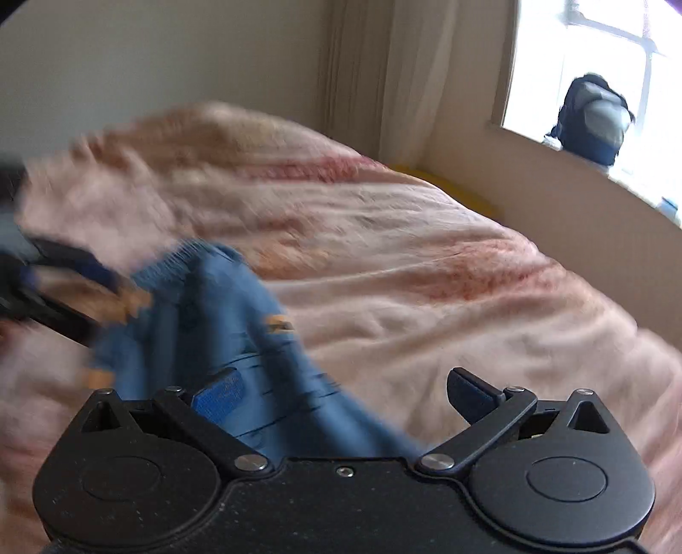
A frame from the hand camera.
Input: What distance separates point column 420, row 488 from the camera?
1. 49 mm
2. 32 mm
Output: 1
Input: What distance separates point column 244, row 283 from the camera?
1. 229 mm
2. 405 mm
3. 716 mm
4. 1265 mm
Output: 1
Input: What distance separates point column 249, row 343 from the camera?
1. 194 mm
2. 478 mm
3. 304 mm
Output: 1
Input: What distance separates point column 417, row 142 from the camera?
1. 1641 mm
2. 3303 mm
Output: 1
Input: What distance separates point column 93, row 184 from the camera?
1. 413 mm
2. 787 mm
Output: 1
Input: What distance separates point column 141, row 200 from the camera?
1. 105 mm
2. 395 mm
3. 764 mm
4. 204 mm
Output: 2
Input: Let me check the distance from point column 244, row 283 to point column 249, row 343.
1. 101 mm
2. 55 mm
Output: 2
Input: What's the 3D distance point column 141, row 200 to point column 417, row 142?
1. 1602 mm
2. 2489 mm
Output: 1
